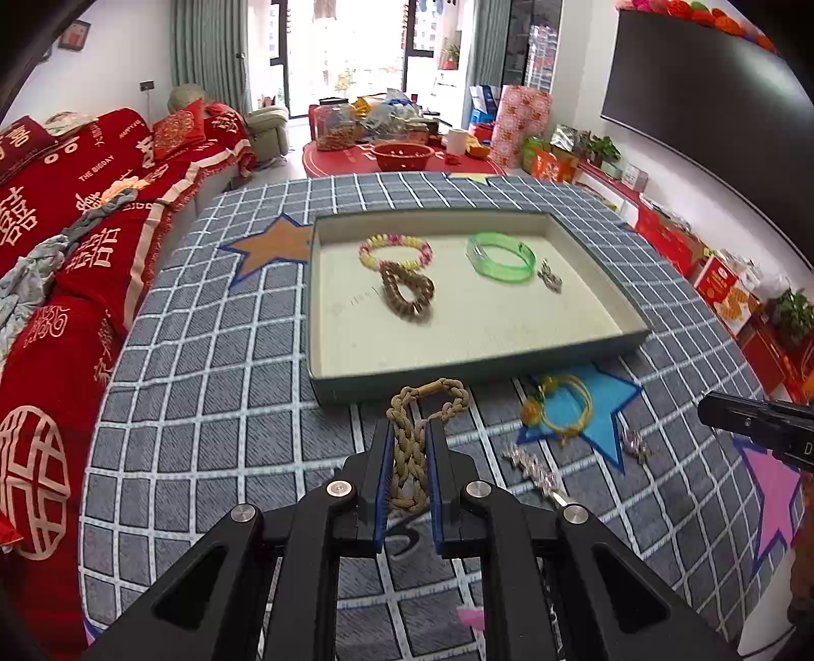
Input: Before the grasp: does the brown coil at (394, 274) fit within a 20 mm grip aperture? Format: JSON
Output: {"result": false}
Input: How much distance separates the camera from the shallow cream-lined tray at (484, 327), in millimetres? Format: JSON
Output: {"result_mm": 252}
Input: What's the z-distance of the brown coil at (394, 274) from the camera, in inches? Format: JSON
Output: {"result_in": 10.9}
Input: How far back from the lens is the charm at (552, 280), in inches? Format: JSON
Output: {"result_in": 11.7}
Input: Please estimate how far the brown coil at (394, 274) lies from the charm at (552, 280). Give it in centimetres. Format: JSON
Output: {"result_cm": 16.3}
